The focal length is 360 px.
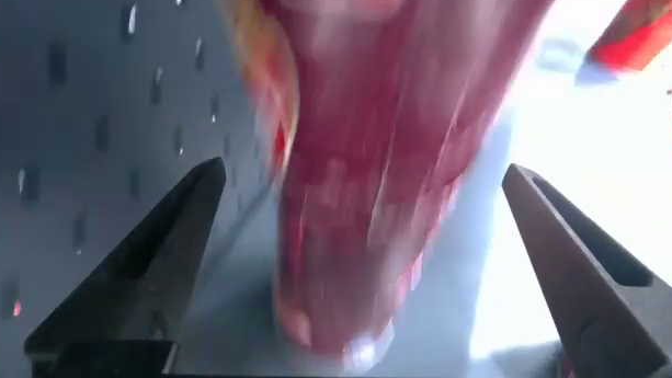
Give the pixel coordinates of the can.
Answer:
(379, 156)

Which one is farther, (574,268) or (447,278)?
(447,278)

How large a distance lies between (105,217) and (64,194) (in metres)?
0.018

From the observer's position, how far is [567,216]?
0.317 ft

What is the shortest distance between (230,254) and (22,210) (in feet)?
0.381

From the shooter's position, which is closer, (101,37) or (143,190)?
(101,37)

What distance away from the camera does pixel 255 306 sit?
0.186 metres

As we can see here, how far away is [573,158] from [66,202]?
341mm

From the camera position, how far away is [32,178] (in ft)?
0.297

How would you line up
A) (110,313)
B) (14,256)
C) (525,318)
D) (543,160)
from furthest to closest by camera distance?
1. (543,160)
2. (525,318)
3. (14,256)
4. (110,313)

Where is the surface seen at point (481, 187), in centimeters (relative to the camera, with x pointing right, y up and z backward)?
(11.0, 0.1, -26.9)

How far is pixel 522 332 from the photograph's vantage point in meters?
0.197

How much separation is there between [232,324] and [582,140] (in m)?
0.321

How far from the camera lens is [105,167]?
0.110 metres

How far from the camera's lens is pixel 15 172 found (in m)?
0.087

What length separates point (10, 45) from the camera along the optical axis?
0.077 meters

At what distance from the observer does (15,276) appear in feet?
0.310

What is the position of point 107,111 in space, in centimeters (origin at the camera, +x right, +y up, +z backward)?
(-6.7, 2.3, -10.5)
